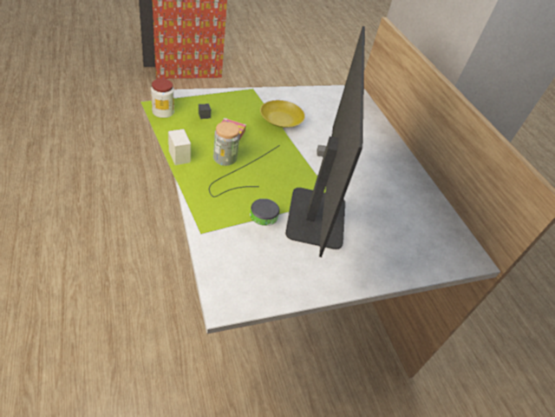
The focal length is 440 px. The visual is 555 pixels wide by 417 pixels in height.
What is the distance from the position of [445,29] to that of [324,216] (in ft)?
4.567

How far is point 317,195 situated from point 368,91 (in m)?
0.840

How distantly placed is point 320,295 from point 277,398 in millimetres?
743

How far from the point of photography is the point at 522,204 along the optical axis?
3.906 ft

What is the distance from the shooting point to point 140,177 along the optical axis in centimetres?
236.4

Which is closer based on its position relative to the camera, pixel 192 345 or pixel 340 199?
pixel 340 199

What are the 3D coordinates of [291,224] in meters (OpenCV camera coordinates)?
(0.041, 0.047, 1.274)

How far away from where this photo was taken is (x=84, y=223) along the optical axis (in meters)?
2.097

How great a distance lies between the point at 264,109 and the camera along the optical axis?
5.379 feet

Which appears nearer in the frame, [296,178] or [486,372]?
[296,178]

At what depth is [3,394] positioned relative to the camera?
153.7cm

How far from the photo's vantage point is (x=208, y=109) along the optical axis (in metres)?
1.552

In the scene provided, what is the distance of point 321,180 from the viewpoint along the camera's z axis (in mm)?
1178

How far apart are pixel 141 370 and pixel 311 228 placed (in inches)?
36.09

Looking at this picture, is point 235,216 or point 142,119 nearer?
point 235,216

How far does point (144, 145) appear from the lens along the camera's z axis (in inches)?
100.25

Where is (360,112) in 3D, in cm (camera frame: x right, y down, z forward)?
(16.5, -19.0, 87.3)
